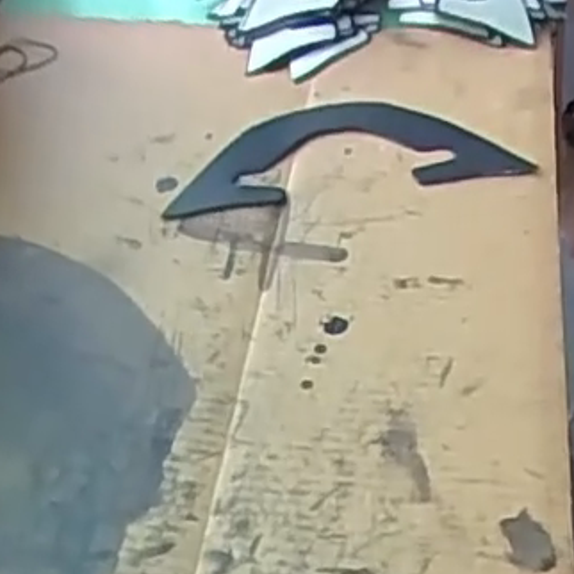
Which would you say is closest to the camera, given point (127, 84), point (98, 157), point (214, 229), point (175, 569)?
point (175, 569)

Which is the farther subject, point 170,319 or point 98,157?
point 98,157

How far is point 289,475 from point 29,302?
0.232 meters

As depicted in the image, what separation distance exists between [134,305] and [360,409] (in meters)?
0.174

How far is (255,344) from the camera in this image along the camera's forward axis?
649 mm

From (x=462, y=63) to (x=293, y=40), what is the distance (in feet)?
0.480

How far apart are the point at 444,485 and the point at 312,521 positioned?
7.7 cm

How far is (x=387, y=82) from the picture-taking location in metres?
0.840

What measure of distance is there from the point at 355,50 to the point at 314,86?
0.057m

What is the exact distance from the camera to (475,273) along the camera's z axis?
2.226 feet

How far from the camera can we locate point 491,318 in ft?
2.121

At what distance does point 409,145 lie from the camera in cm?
79.0

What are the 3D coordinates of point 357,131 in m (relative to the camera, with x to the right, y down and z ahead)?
(0.055, -0.122, 0.806)

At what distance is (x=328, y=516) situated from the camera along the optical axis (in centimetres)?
55.5

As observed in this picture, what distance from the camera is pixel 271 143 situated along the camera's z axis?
799 millimetres

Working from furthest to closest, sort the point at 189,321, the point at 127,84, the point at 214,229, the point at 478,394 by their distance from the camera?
the point at 127,84 > the point at 214,229 > the point at 189,321 > the point at 478,394

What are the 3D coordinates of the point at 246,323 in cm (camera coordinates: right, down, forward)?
(-2.6, 2.4, 66.5)

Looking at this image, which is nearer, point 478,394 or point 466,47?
point 478,394

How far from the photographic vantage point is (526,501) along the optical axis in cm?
54.9

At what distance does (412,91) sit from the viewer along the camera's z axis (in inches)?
32.62

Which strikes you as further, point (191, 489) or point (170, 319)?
point (170, 319)

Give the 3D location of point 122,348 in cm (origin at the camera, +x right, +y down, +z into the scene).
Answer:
(-10.6, 4.0, 65.9)

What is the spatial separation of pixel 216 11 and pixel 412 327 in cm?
43.8
